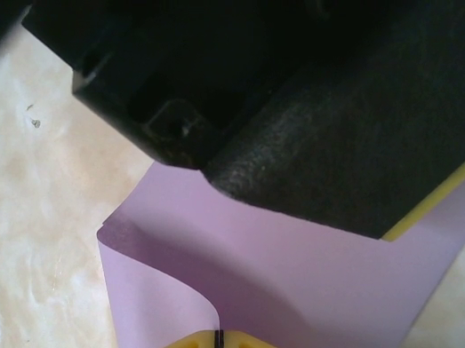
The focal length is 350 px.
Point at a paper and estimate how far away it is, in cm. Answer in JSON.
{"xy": [333, 296], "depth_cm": 10.1}
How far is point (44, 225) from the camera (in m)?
0.14
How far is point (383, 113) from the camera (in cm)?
4.9
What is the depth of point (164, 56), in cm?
4.2
